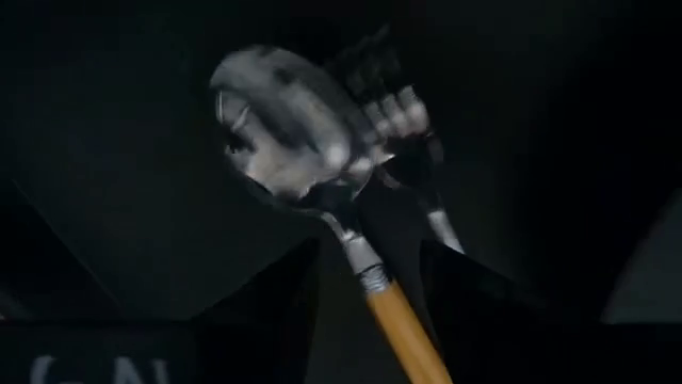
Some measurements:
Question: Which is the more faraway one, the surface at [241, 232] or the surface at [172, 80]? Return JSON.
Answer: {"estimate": "surface at [241, 232]"}

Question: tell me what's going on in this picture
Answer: a shiny metal spoon with a yellow-orange handle sits by a fork near a pair of black gripper jaws, against a dark backdrop.

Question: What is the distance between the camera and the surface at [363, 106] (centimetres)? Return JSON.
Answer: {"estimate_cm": 11.1}

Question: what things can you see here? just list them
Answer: spoon, fork, black gripper jaws

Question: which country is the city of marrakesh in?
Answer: morocco

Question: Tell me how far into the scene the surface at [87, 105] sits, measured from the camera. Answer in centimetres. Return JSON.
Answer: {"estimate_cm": 10.6}

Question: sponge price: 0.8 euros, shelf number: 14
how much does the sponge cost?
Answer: the sponge costs 0.8 euros.

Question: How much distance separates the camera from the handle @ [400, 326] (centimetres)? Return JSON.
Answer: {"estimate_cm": 14.1}

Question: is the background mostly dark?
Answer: yes, the background is mostly dark.

